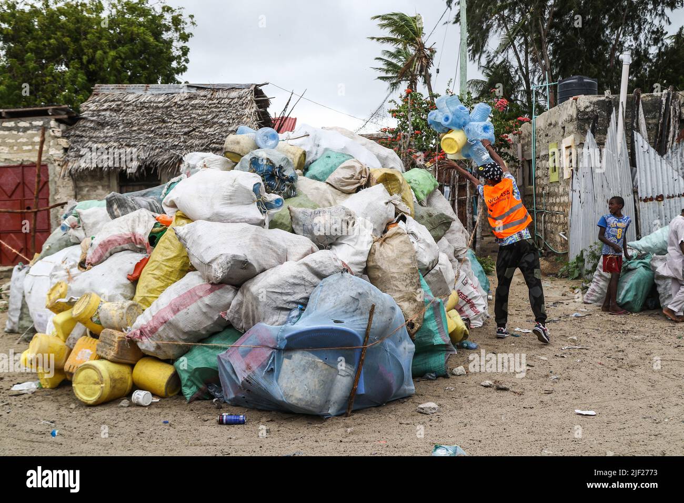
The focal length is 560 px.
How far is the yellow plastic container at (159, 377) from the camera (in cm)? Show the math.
Endpoints: (131, 378), (179, 378)
Physical size ≈ 29.0 cm
Apparent size = 179 − 131 = 48 px
Depth = focal length × physical size / apparent size = 560 × 29.0 / 48 = 338.3 cm
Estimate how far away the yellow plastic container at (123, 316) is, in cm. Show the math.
Endpoints: (98, 311), (143, 311)
Physical size ≈ 28.1 cm
Apparent size = 143 − 98 = 45 px
Depth = focal length × physical size / apparent size = 560 × 28.1 / 45 = 349.7 cm
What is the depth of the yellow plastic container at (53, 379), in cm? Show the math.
Endpoints: (38, 377), (66, 377)
Physical size ≈ 18.4 cm
Apparent size = 66 − 38 = 28 px
Depth = focal length × physical size / apparent size = 560 × 18.4 / 28 = 368.0 cm
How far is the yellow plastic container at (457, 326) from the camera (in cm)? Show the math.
Endpoints: (449, 310), (462, 341)
Physical size ≈ 26.3 cm
Apparent size = √((462 − 449)² + (341 − 310)²) = 34 px
Depth = focal length × physical size / apparent size = 560 × 26.3 / 34 = 433.2 cm
